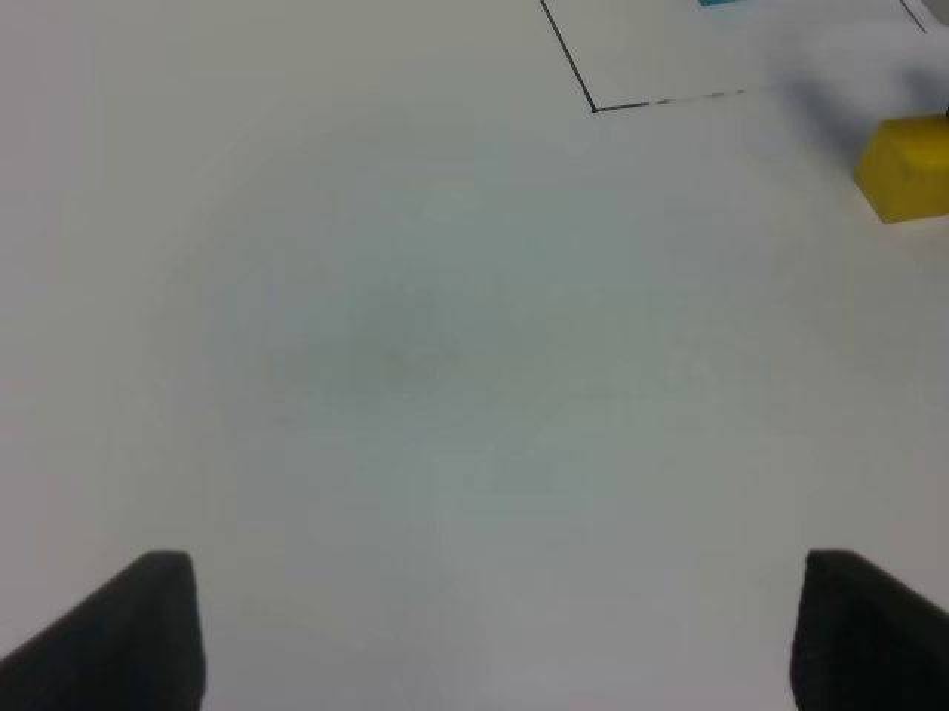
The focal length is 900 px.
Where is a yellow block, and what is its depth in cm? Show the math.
Pixel: (905, 166)
Endpoints: (901, 119), (901, 221)
Span in the image = 221 - 119 = 102 px
Actual span ≈ 5.1 cm
Depth = focal length × actual span / span in the image = 900 × 5.1 / 102 = 45.0 cm
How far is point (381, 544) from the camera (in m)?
0.350
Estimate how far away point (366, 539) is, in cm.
35.2
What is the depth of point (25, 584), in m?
0.342
